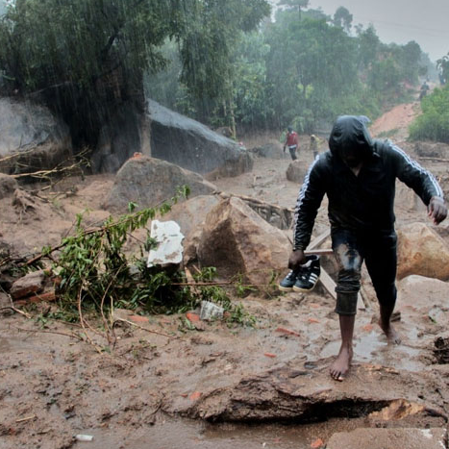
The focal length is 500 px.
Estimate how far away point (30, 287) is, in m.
4.320
